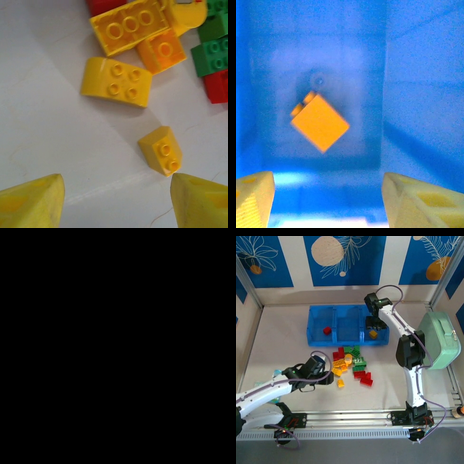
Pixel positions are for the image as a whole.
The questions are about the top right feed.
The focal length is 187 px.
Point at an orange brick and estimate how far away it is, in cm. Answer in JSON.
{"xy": [320, 121], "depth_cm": 15.3}
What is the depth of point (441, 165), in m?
0.110
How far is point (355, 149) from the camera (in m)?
0.189
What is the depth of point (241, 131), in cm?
14.4
